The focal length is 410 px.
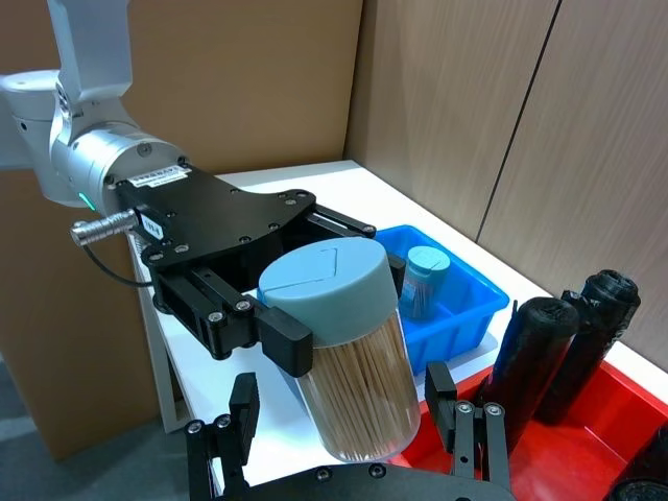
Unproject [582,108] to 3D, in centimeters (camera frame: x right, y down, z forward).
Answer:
(30.6, -17.5, 49.7)

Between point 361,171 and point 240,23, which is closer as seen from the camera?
point 240,23

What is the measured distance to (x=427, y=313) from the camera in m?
0.488

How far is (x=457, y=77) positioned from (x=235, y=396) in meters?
0.634

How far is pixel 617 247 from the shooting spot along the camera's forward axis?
1.630 ft

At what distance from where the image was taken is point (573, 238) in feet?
1.773

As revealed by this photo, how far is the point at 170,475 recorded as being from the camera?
0.920m

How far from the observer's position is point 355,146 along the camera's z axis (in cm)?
90.7

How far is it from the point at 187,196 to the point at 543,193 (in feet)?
1.687

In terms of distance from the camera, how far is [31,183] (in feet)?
1.998

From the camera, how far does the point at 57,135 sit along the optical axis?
0.247 m

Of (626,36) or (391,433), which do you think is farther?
(626,36)

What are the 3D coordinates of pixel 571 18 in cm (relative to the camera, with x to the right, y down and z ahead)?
(28.6, -27.9, 48.7)

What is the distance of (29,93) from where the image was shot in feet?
0.837

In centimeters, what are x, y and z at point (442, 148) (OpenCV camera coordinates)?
(18.8, -17.5, 70.0)

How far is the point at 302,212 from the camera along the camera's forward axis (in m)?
0.195

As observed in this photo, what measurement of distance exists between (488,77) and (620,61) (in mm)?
173

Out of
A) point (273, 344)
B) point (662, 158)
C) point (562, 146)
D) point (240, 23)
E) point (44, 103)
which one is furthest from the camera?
point (240, 23)

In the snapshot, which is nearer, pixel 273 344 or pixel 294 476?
pixel 294 476

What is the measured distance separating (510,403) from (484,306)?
0.460 feet

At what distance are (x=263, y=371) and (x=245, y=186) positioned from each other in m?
0.433

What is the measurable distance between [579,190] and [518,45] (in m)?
0.211

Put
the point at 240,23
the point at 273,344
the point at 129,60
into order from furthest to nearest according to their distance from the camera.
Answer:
1. the point at 240,23
2. the point at 129,60
3. the point at 273,344
